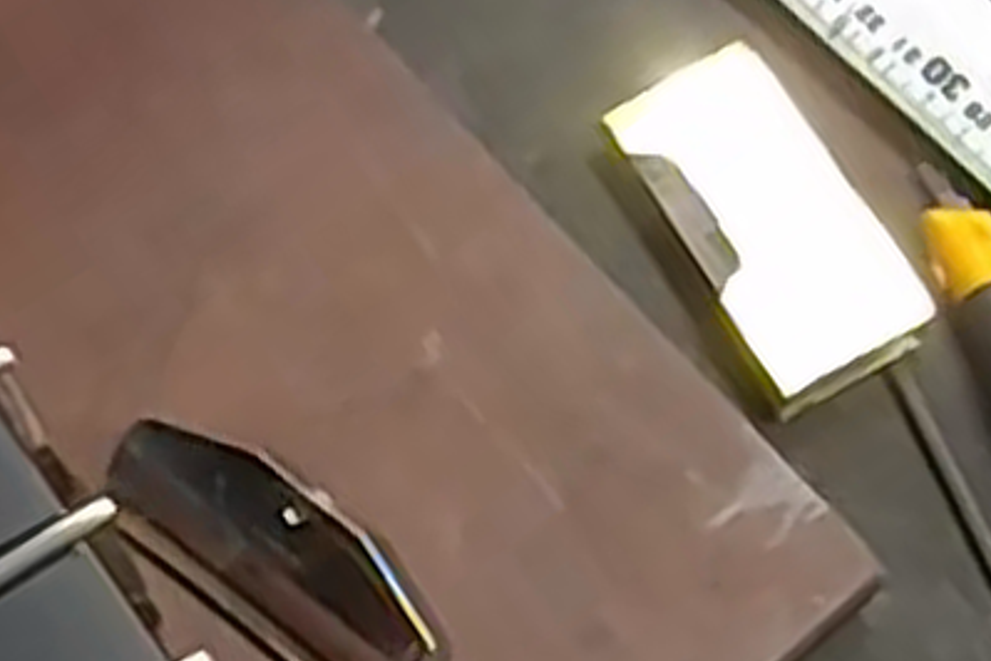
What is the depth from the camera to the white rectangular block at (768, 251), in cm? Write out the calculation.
Opposite edges: (681, 66), (866, 376)
True size across the view ~ 7.0 cm
Apparent size = sqrt((866 - 681)**2 + (376 - 66)**2) = 361 px
Focal length ~ 1760 px
Distance = focal length * true size / apparent size = 1760 * 7.0 / 361 = 34.1 cm
